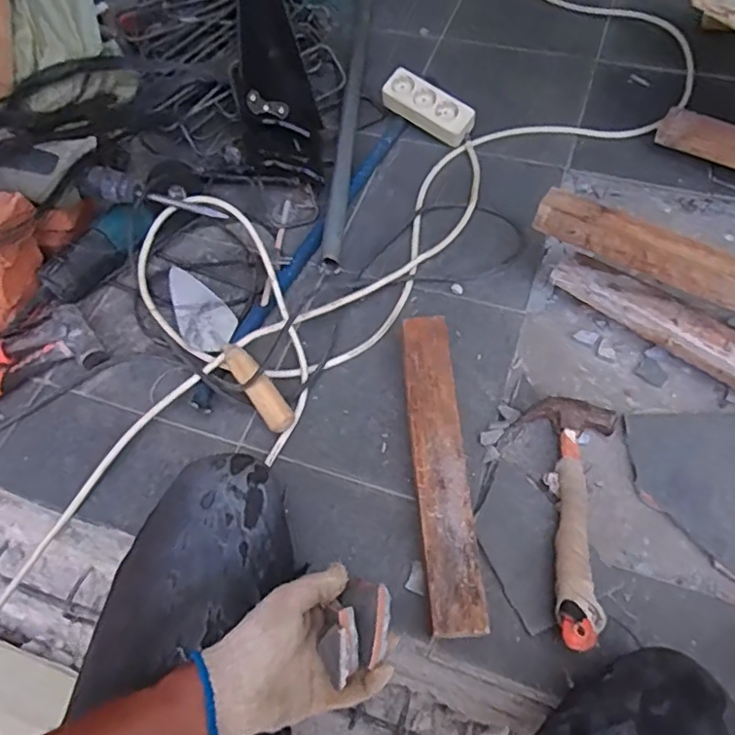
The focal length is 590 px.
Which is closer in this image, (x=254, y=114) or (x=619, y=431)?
(x=619, y=431)

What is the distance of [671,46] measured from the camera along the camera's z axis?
3.340 ft

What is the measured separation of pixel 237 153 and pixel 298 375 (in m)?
0.381

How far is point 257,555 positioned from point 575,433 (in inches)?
15.37

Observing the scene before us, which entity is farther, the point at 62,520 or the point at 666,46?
the point at 666,46

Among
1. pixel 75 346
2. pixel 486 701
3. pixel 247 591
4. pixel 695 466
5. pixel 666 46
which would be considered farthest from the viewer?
pixel 666 46

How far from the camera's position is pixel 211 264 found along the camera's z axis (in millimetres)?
883

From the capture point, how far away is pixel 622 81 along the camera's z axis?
99.4cm

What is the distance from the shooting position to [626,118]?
3.121 ft

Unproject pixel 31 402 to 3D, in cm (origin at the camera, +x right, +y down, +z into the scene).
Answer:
(-44.3, 4.6, 79.4)

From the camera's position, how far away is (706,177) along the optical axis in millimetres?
880

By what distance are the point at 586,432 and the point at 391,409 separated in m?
0.242

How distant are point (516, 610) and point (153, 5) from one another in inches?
43.69

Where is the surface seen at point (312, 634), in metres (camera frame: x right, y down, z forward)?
(-0.046, 0.228, 0.509)

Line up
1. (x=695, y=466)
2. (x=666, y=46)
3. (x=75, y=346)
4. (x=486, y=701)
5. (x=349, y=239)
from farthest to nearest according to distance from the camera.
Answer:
(x=666, y=46)
(x=349, y=239)
(x=75, y=346)
(x=695, y=466)
(x=486, y=701)

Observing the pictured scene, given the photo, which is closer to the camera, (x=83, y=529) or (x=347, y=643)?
(x=347, y=643)

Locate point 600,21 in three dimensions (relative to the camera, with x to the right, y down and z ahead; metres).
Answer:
(0.430, -0.638, 1.078)

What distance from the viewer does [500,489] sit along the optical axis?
687mm

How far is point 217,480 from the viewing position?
0.581m

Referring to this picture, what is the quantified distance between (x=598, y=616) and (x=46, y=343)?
2.430 feet

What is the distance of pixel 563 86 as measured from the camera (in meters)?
1.011

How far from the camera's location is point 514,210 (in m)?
0.882

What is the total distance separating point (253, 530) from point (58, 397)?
1.278 feet
